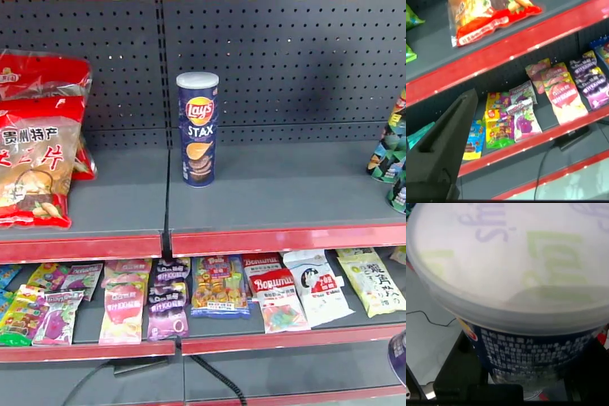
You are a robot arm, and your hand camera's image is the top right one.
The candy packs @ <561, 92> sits 68 cm from the camera.
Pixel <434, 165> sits 7 cm from the camera.
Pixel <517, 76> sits 84 cm from the camera.
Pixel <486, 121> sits 76 cm from the camera.
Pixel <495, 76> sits 82 cm from the camera.
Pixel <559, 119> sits 66 cm from the camera.
